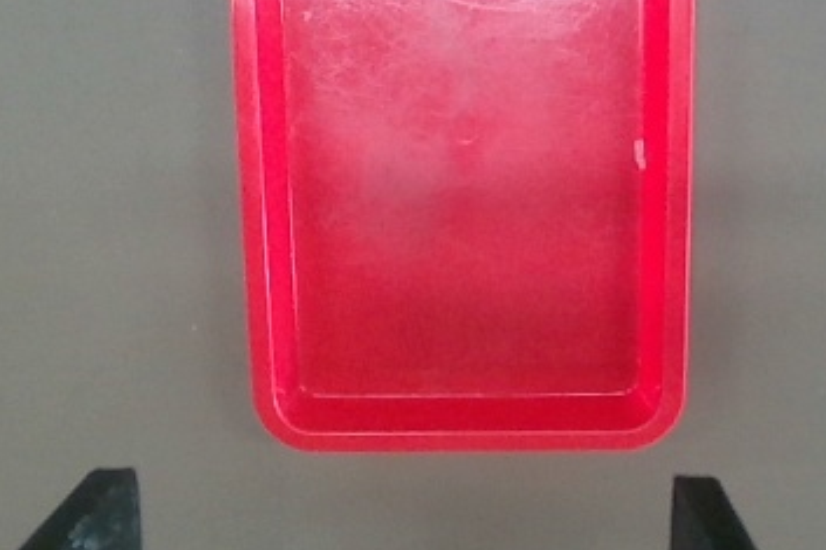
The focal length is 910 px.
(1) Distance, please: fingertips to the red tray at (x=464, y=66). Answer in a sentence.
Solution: From the fingertips, the distance to the red tray at (x=464, y=66) comes to 407 mm.
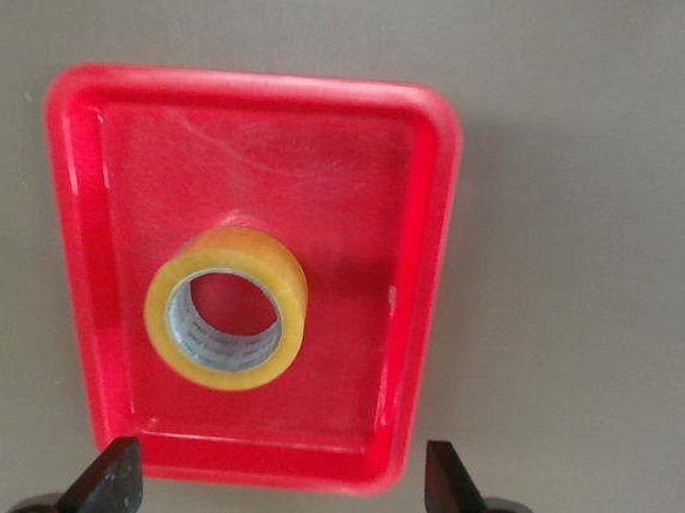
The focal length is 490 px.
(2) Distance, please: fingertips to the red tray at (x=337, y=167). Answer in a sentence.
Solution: From the fingertips, the distance to the red tray at (x=337, y=167) comes to 226 mm.
